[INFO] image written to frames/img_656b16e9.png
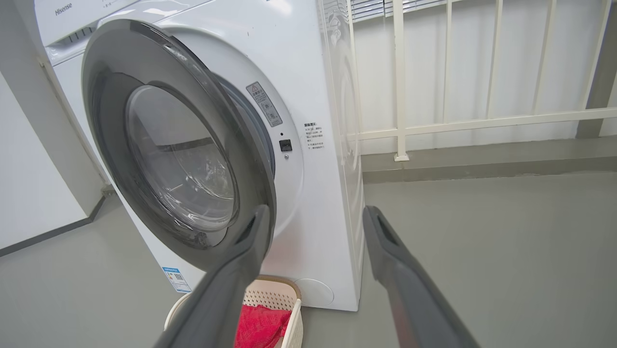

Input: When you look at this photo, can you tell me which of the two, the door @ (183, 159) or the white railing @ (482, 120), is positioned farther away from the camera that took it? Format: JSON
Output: {"estimate": "white railing"}
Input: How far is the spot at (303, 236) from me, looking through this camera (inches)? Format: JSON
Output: {"estimate_in": 21.2}
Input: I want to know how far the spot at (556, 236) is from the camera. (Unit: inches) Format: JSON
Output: {"estimate_in": 29.3}
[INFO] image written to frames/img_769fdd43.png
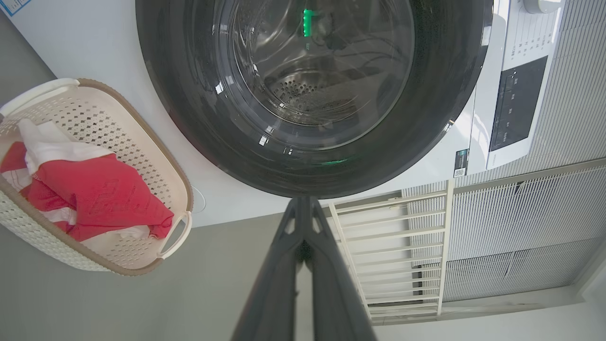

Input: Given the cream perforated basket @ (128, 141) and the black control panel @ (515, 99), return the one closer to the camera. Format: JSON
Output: {"estimate": "black control panel"}
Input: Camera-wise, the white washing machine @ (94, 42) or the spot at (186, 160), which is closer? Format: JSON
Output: {"estimate": "white washing machine @ (94, 42)"}
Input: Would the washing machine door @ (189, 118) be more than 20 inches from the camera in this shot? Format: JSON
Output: {"estimate": false}
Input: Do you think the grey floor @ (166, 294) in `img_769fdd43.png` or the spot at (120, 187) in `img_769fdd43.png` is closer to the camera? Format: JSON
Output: {"estimate": "spot at (120, 187) in `img_769fdd43.png`"}
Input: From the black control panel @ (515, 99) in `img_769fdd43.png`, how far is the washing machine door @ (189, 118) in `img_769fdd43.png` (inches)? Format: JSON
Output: {"estimate_in": 22.5}
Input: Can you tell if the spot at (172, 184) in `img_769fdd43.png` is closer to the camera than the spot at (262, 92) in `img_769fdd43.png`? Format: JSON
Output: {"estimate": false}
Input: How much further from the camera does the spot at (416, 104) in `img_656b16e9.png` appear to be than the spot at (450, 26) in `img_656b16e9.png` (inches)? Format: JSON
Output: {"estimate_in": 8.9}
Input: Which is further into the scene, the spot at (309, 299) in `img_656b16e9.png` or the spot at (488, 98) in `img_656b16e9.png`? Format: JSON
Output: {"estimate": "spot at (488, 98) in `img_656b16e9.png`"}
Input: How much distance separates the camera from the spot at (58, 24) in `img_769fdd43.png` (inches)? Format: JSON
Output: {"estimate_in": 13.8}
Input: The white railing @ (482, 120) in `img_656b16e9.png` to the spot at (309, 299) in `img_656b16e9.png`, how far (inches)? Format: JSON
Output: {"estimate_in": 49.0}
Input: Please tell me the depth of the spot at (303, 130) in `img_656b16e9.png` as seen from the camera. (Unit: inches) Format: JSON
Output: {"estimate_in": 16.7}
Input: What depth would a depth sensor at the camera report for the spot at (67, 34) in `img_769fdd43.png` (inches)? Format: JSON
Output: {"estimate_in": 14.1}
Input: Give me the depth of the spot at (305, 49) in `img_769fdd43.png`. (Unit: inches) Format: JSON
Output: {"estimate_in": 15.5}
